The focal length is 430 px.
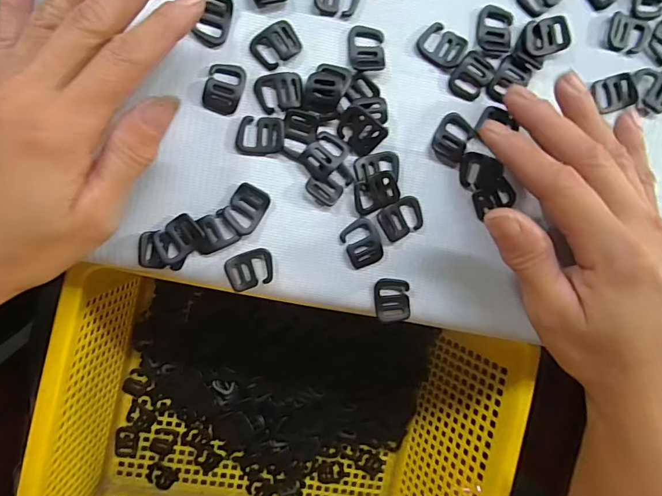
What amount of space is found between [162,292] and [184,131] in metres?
0.173

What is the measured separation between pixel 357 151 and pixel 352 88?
1.23 inches

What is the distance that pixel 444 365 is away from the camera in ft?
1.213

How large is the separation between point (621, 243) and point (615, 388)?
6.8 cm

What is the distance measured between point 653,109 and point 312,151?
186mm

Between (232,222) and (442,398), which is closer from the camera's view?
(232,222)

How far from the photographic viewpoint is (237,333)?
0.342 meters

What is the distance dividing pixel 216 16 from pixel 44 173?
0.363ft

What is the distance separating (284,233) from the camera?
211 millimetres

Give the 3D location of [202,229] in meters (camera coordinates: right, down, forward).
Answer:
(-0.063, -0.009, 0.198)

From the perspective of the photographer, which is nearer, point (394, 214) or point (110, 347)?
point (394, 214)

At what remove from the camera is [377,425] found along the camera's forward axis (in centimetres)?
38.4

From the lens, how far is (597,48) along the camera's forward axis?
0.768ft

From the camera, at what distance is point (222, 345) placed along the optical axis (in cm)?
34.0

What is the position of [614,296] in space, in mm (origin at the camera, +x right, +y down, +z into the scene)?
(114, 19, 188)

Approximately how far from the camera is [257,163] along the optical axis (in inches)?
8.11

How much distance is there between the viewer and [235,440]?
1.193ft

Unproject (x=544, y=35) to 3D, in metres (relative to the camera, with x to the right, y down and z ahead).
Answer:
(0.108, -0.110, 0.224)

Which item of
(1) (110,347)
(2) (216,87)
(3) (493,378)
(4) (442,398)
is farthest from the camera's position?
(4) (442,398)

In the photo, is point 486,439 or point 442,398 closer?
point 486,439

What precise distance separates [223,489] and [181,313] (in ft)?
0.514

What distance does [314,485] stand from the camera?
1.258 feet

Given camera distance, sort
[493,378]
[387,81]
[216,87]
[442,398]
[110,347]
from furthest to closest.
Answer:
[442,398] > [493,378] > [110,347] > [387,81] > [216,87]
